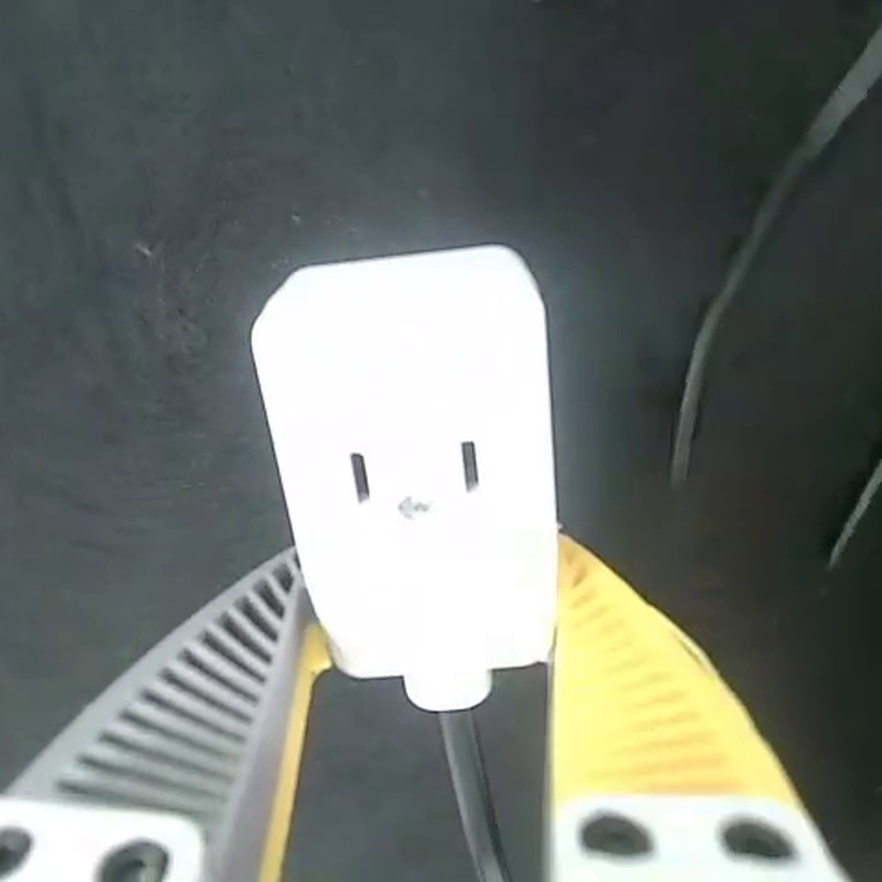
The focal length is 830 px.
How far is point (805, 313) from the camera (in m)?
0.186
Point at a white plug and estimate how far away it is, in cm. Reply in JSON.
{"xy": [403, 366], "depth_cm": 9.9}
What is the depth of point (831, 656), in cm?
22.1
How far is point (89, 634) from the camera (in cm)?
22.3
